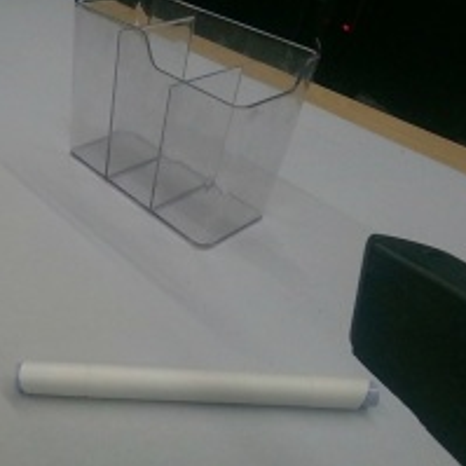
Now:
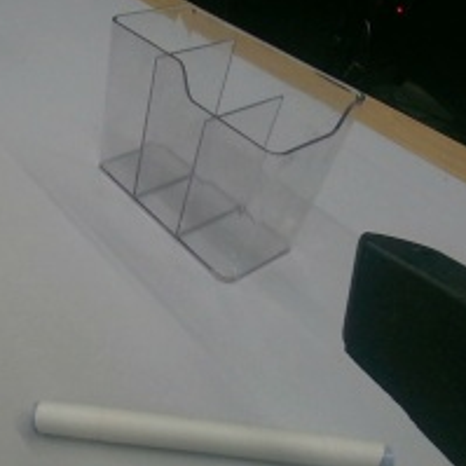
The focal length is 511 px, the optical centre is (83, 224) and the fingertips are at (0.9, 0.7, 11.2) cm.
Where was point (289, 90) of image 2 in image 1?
[249, 60]
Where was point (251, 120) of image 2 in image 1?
[216, 83]
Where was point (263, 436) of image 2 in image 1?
[250, 380]
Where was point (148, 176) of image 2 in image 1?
[119, 159]
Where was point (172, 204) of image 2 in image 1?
[143, 182]
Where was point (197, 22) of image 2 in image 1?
[157, 4]
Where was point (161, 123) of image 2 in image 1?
[127, 105]
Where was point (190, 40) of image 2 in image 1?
[152, 23]
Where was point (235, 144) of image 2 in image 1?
[202, 103]
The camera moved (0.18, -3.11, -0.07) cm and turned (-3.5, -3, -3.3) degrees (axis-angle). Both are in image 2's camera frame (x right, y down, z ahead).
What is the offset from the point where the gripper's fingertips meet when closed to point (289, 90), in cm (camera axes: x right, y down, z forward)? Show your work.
Same point in image 1: (249, 60)
Lens distortion: small
With the camera's turn undone = (249, 60) rotated by (3.5, 3, 3.3) degrees = (294, 32)
Shift in y = 32 - 90 = -58 px
Pixels from centre = 32 - 224 = -192 px
Depth = (focal length · move down - pixels from centre · move ahead) / shift = (511 · (-3.11) - (-192) · (-0.07)) / (-58) = (-1589.21 - 13.44) / (-58) = -1602.65 / (-58) = 27.6 cm
Right of the camera = (x - centre x) · depth / focal length = (289 - 83) · 27.6 / 511 = 11.1 cm
Down from the camera = (y - centre y) · depth / focal length = (90 - 224) · 27.6 / 511 = -7.2 cm
From the fingertips = (right, down, depth) - fingertips = (11.1, -7.2, 27.6) - (0.9, 0.7, 11.2) = (10.2, -7.9, 16.4) cm
Between the fingers? no
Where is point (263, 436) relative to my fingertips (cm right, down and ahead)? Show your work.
Same point in image 1: (250, 380)
Lens distortion: small
With the camera's turn undone = (250, 380) rotated by (3.5, 3, 3.3) degrees = (269, 359)
Shift in y = 359 - 436 = -77 px
Pixels from centre = 359 - 224 = 135 px
Depth = (focal length · move down - pixels from centre · move ahead) / shift = (511 · (-3.11) - 135 · (-0.07)) / (-77) = (-1589.21 - (-9.45)) / (-77) = -1579.76 / (-77) = 20.5 cm
Right of the camera = (x - centre x) · depth / focal length = (263 - 83) · 20.5 / 511 = 7.2 cm
Down from the camera = (y - centre y) · depth / focal length = (436 - 224) · 20.5 / 511 = 8.5 cm
From the fingertips = (right, down, depth) - fingertips = (7.2, 8.5, 20.5) - (0.9, 0.7, 11.2) = (6.3, 7.8, 9.3) cm
Between the fingers? no
